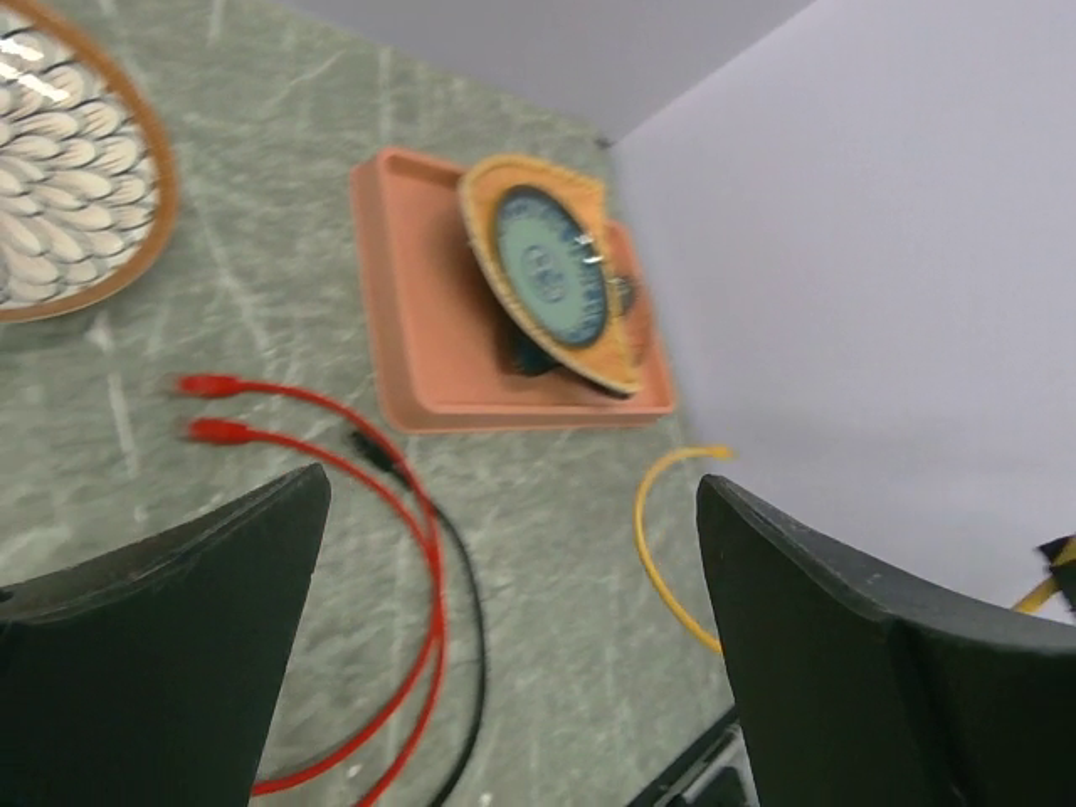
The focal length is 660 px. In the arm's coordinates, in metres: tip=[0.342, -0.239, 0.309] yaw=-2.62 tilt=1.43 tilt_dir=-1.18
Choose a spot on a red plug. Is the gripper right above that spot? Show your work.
Red plug: at (204, 385)
Going straight down, the gripper lands at: (130, 633)
Error right in the picture ≈ -0.003 m
Error up in the picture ≈ 0.141 m
Picture right, in the arm's axes = (cos(yaw), sin(yaw)) = (cos(-2.62), sin(-2.62)) = (-0.867, -0.498)
Picture up, in the arm's axes = (-sin(yaw), cos(yaw)) = (0.498, -0.867)
Move = error right × picture right + error up × picture up = -0.003 × (-0.867, -0.498) + 0.141 × (0.498, -0.867) = (0.073, -0.121) m
Goal = tip + move = (0.342, -0.239) + (0.073, -0.121) = (0.415, -0.360) m
Length of the move = √(0.073² + (-0.121)²) = 0.141 m
Lined up (within 0.02 m)? 0.141 ≥ 0.02, so no
